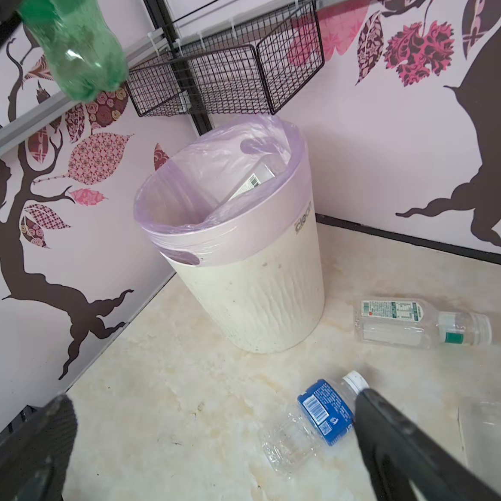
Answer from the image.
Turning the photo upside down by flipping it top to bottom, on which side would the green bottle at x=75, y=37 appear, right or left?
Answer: left
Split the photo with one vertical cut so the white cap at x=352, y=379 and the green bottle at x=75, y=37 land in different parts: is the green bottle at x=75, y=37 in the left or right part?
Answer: left
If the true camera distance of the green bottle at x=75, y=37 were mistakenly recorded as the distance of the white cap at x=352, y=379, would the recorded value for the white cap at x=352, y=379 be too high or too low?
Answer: too low
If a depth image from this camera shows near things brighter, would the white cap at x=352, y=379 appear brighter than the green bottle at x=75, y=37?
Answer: no
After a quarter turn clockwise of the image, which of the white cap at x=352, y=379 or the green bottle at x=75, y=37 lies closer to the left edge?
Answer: the white cap
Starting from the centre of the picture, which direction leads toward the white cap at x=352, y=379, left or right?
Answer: right
